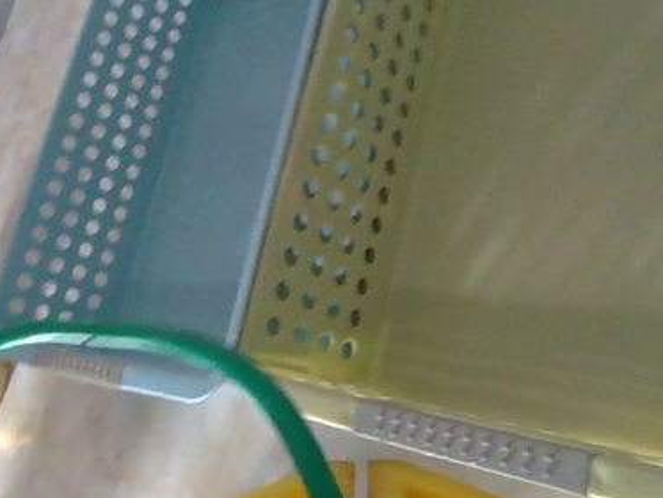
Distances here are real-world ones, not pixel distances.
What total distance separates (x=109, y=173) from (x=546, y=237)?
289mm

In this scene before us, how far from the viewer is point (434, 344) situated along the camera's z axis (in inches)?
12.38

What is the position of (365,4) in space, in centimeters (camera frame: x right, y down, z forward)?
(1.5, -11.0, 31.3)

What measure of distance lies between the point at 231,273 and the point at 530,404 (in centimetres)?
19.5

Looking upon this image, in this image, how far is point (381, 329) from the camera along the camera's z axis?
13.07 inches

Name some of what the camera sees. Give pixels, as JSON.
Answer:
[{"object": "cable", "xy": [137, 340]}]

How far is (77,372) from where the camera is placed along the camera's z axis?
33.0cm

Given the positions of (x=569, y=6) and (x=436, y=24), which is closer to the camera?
(x=569, y=6)

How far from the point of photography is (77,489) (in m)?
0.44

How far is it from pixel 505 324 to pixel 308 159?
109 millimetres

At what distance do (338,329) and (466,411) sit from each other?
0.07 m

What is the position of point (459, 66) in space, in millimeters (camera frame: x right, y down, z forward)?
(65, -93, 352)

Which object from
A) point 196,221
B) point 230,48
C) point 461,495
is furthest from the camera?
point 230,48

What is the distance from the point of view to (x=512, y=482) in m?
0.28

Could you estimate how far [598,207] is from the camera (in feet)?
0.94

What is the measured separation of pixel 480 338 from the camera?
0.987ft

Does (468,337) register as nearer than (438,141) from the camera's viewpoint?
Yes

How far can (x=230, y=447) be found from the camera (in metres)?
0.37
